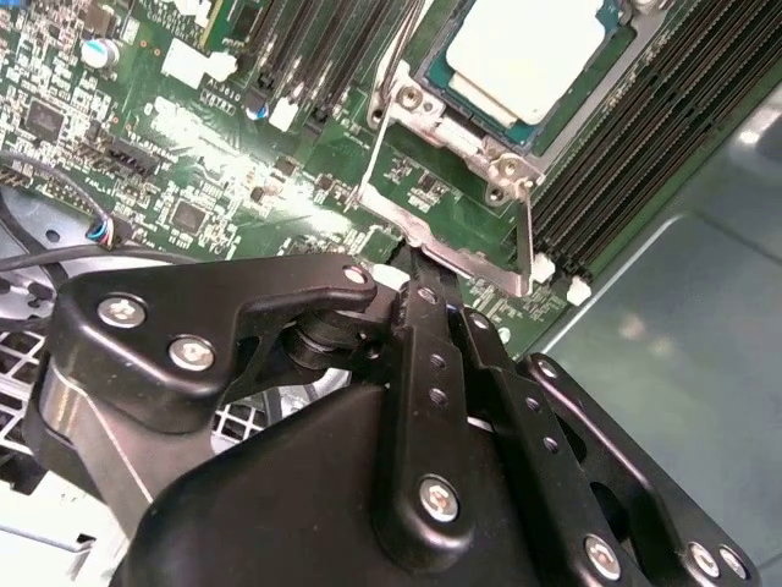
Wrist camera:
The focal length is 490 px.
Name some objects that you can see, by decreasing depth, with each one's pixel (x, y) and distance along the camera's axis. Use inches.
- black cable: [55, 273]; 7.5 in
- black cable: [62, 177]; 7.3 in
- black cable: [61, 254]; 7.3 in
- green motherboard: [88, 91]; 6.7 in

